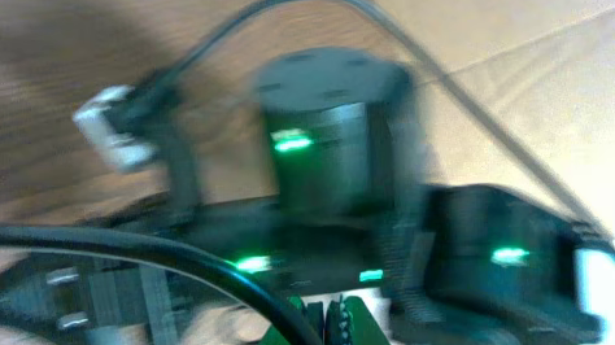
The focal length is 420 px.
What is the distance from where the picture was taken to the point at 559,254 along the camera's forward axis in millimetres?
182

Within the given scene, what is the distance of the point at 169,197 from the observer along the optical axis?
0.670 ft

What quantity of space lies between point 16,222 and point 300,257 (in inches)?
9.05

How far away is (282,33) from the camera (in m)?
0.584

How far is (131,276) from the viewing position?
0.581ft

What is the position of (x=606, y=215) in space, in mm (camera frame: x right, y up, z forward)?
(557, -81, 755)

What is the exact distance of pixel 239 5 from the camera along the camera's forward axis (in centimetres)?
53.2

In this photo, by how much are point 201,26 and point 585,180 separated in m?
0.713

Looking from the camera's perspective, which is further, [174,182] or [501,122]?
[501,122]

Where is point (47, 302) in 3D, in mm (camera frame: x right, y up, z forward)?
(-112, -56, 186)

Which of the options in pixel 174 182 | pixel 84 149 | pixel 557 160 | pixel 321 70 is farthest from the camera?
pixel 557 160

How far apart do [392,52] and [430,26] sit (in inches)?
3.49

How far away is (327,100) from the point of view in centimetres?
15.3

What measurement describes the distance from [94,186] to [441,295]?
0.293 metres

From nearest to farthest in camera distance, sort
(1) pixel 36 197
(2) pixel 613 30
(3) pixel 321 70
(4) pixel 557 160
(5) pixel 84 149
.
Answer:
(3) pixel 321 70 < (1) pixel 36 197 < (5) pixel 84 149 < (2) pixel 613 30 < (4) pixel 557 160

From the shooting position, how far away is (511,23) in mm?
718

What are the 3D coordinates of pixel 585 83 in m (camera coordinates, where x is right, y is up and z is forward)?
(0.476, 0.152, 0.695)

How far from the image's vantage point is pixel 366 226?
182 millimetres

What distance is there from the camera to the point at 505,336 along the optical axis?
167 mm

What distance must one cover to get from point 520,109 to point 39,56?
2.443 feet

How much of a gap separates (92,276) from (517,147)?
79.5 centimetres

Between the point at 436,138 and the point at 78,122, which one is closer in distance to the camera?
the point at 78,122

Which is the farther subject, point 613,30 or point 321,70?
point 613,30
